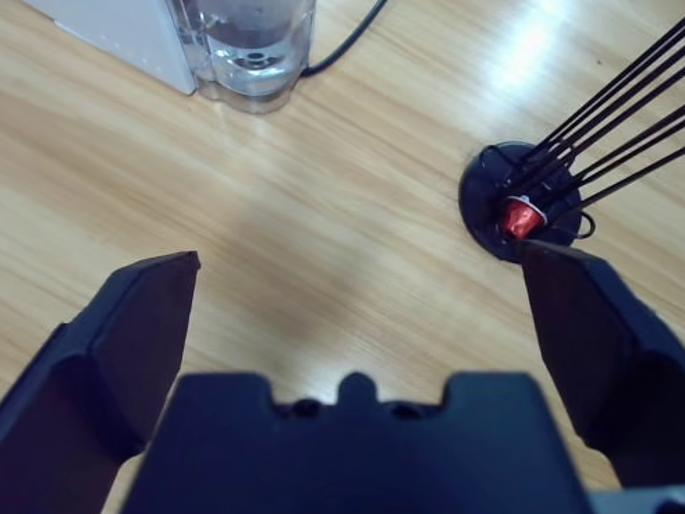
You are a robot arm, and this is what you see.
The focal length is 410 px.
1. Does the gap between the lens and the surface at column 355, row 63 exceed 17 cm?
yes
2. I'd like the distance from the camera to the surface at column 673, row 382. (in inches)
2.6
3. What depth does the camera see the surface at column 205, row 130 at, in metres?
0.339
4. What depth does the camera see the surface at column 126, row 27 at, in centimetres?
29.2
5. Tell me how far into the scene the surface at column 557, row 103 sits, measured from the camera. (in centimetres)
39.0
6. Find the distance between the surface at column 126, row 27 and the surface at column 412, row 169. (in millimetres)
232
